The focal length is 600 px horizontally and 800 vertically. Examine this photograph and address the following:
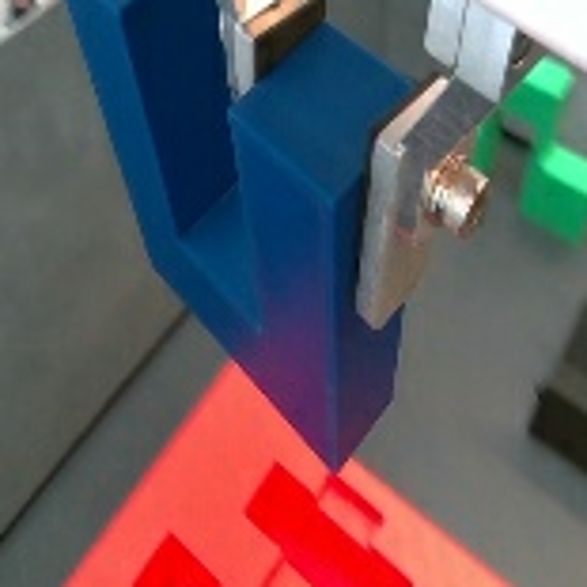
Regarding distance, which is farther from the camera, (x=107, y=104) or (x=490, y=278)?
(x=490, y=278)

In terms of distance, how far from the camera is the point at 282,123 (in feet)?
0.428

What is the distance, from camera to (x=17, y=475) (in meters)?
0.424

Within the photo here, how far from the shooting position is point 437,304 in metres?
0.510

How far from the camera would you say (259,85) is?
5.36 inches

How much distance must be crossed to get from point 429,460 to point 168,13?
0.338m

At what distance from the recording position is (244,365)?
0.214 meters

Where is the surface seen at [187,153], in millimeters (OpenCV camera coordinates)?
(-34, -33, 191)

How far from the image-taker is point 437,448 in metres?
0.440

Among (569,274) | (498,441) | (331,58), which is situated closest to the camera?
(331,58)

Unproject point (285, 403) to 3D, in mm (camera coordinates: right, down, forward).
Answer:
(-3, 28, 201)

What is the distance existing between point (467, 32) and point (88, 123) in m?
0.418

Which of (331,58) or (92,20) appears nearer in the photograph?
(331,58)

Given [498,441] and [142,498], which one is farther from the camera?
[498,441]

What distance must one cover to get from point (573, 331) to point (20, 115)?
0.438m

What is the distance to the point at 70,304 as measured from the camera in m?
0.455

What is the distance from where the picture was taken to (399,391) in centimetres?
46.7

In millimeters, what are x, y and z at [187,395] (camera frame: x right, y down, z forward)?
(-85, 62, 473)

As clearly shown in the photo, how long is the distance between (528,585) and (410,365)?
152 mm

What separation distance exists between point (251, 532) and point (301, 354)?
213 millimetres

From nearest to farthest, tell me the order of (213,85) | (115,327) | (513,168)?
(213,85) → (115,327) → (513,168)

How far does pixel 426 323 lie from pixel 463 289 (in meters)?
0.045

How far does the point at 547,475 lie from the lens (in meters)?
0.425
